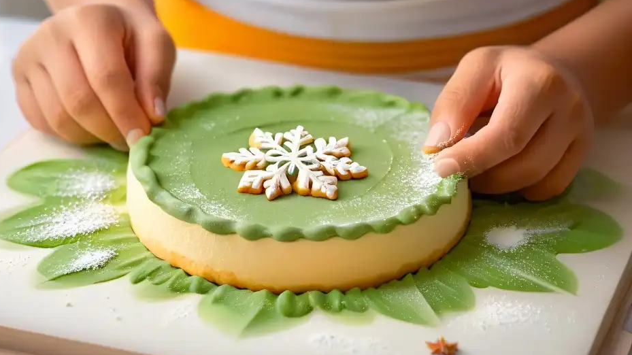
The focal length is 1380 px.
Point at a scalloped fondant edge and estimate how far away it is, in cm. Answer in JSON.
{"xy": [262, 230], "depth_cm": 69.8}
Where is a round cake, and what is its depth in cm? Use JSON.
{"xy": [294, 190], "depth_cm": 73.7}
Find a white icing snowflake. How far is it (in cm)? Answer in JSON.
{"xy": [293, 164], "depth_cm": 75.1}
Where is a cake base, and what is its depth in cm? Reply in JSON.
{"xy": [296, 254], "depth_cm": 69.8}
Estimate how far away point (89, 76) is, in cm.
80.7
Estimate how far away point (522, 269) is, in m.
0.720
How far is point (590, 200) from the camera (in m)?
0.782
